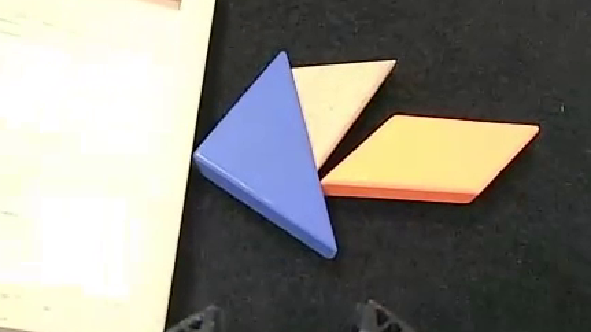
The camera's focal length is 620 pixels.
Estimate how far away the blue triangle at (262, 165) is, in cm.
17.9
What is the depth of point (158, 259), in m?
0.164
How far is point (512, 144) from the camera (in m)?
0.191
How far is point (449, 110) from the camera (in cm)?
19.7
